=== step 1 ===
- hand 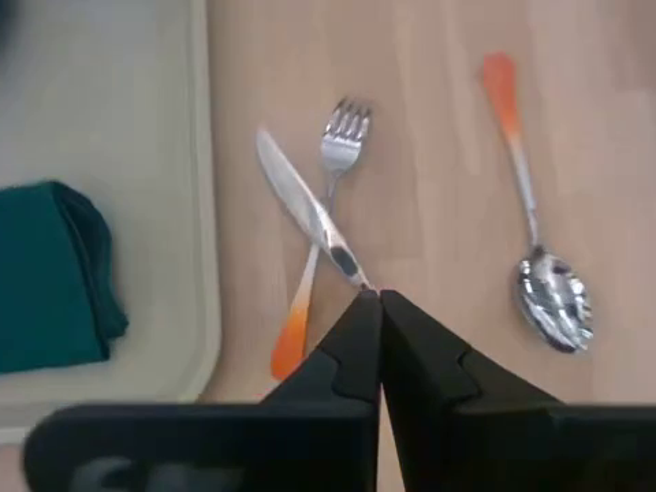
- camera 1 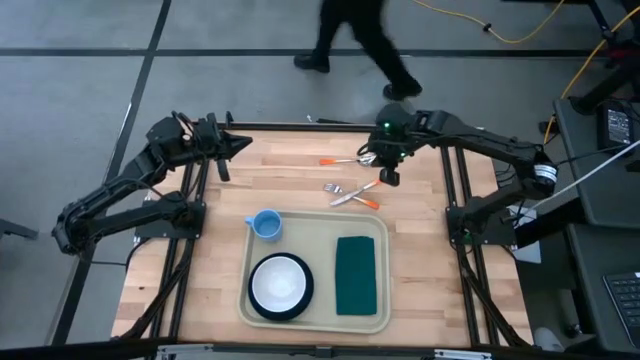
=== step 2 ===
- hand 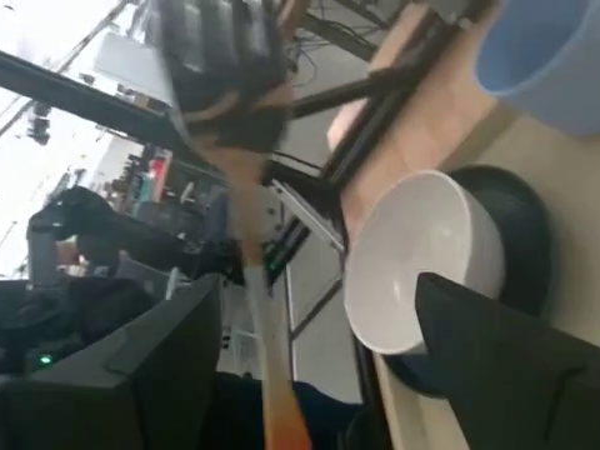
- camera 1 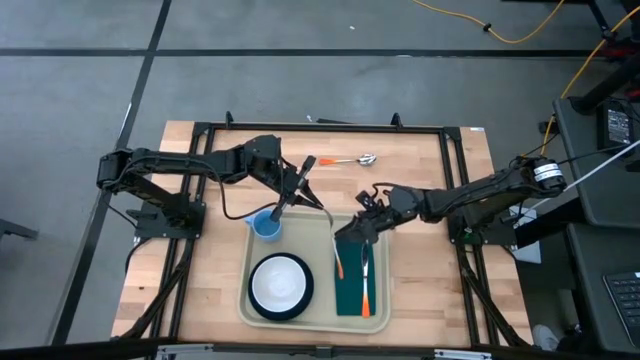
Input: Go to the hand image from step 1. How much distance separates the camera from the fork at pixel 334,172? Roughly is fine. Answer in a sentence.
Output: The depth is 299 millimetres.
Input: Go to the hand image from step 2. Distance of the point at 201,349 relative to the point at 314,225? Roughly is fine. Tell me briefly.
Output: Approximately 543 millimetres.
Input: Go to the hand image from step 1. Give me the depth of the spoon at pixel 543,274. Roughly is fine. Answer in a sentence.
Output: Its depth is about 273 millimetres.
